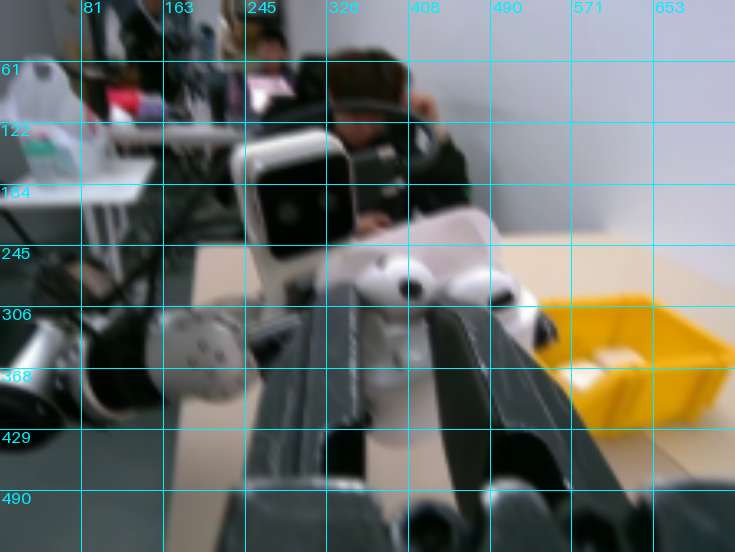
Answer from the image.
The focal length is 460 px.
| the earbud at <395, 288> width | 1.6 centimeters |
